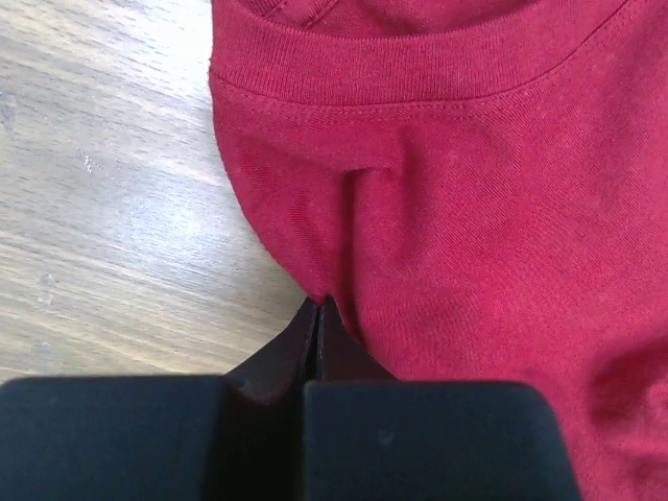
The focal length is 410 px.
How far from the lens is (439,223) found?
0.137m

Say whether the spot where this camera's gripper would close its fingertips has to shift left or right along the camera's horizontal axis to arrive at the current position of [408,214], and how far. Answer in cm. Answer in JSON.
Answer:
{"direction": "right", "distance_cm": 3.1}

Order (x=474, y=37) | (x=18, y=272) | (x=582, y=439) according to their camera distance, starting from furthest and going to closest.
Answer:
(x=582, y=439)
(x=18, y=272)
(x=474, y=37)

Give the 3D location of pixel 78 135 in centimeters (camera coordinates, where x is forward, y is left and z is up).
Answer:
(12.8, 8.1, 3.8)

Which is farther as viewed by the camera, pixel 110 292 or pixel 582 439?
pixel 582 439

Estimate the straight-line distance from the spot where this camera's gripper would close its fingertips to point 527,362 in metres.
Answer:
0.087

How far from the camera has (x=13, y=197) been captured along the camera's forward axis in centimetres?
13.2

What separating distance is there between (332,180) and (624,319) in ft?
0.424

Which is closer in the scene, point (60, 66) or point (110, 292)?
point (60, 66)

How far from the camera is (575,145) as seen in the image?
139 millimetres

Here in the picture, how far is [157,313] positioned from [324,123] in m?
0.090

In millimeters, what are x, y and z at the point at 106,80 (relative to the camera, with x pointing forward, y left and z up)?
(123, 70, 53)

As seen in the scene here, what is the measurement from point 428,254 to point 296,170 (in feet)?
0.171

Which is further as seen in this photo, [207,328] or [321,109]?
[207,328]

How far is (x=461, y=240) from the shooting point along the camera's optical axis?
0.460ft

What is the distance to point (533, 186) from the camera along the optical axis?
0.141 meters

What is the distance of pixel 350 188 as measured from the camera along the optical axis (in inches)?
5.44

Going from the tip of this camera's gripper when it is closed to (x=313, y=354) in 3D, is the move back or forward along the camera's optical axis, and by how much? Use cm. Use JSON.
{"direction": "back", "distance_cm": 5.0}

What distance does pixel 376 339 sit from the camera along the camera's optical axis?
146 mm

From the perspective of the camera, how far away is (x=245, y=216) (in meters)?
0.135

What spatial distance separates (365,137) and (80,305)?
0.117 m

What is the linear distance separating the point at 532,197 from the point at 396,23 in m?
0.074

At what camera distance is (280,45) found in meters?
0.116

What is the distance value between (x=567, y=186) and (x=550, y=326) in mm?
54

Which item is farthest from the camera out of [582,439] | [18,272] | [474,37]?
[582,439]

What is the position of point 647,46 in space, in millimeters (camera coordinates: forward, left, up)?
(129, -99, 67)

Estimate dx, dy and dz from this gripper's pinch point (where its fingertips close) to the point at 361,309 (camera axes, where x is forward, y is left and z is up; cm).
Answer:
(-0.6, -1.5, 0.0)
